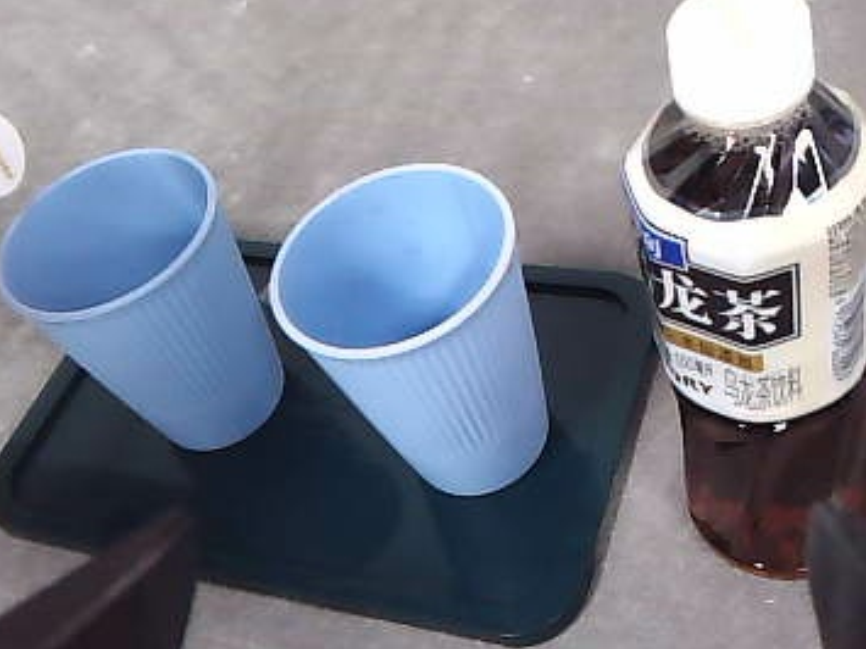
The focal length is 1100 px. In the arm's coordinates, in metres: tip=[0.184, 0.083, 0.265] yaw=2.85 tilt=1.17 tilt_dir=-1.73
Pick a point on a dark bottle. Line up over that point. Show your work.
Dark bottle: pixel (755, 286)
Spot straight below the gripper: below the image
Error right in the image ~ 0.034 m
Error up in the image ~ 0.112 m
Image right, in the arm's axes = (cos(yaw), sin(yaw)) = (cos(2.85), sin(2.85)) = (-0.958, 0.287)
Image up, in the arm's axes = (-sin(yaw), cos(yaw)) = (-0.287, -0.958)
Move = error right * image right + error up * image up = 0.034 * (-0.958, 0.287) + 0.112 * (-0.287, -0.958) = (-0.065, -0.098) m
Target = tip + move = (0.184, 0.083) + (-0.065, -0.098) = (0.119, -0.015) m
Distance to move = sqrt((-0.065)**2 + (-0.098)**2) = 0.118 m
Already lined up (within 0.02 m)? 0.118 >= 0.02, so no
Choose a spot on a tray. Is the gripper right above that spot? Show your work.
Tray: pixel (313, 530)
Spot straight below the gripper: below the image
Error right in the image ~ -0.141 m
Error up in the image ~ 0.158 m
Image right, in the arm's axes = (cos(yaw), sin(yaw)) = (cos(2.85), sin(2.85)) = (-0.958, 0.287)
Image up, in the arm's axes = (-sin(yaw), cos(yaw)) = (-0.287, -0.958)
Move = error right * image right + error up * image up = -0.141 * (-0.958, 0.287) + 0.158 * (-0.287, -0.958) = (0.090, -0.192) m
Target = tip + move = (0.184, 0.083) + (0.090, -0.192) = (0.274, -0.109) m
Distance to move = sqrt(0.090**2 + (-0.192)**2) = 0.212 m
Lined up (within 0.02 m)? 0.212 >= 0.02, so no
